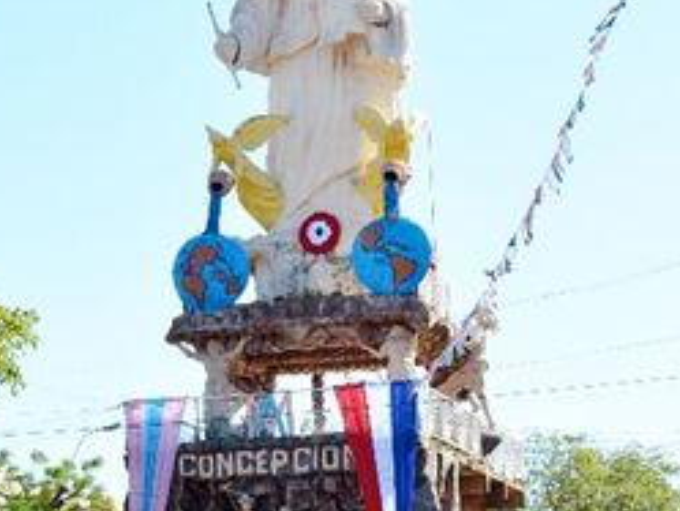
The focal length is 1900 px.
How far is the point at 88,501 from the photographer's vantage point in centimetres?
6270

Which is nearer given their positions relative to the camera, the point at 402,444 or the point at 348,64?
the point at 402,444

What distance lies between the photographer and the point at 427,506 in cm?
4122

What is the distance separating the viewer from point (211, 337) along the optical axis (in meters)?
45.2

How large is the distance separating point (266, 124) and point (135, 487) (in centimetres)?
1246

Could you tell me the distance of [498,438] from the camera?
166ft

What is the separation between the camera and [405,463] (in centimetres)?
3775

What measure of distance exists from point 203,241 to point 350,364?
16.9 feet

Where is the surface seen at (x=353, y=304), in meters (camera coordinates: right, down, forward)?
(0.31, 1.14, 44.13)

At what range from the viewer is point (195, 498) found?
40590mm

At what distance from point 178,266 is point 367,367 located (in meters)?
5.57

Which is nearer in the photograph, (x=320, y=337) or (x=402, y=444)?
(x=402, y=444)

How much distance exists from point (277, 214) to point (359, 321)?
4980 mm

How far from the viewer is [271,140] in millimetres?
48680

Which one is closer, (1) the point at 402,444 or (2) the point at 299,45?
(1) the point at 402,444

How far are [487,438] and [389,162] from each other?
836 cm

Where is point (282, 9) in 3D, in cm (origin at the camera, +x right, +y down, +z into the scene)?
(-148, -633, 4931)

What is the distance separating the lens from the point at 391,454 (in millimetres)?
37908

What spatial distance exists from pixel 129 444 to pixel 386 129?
38.7 feet

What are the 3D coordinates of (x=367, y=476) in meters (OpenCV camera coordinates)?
(0.55, 4.43, 37.94)

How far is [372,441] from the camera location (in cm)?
3794
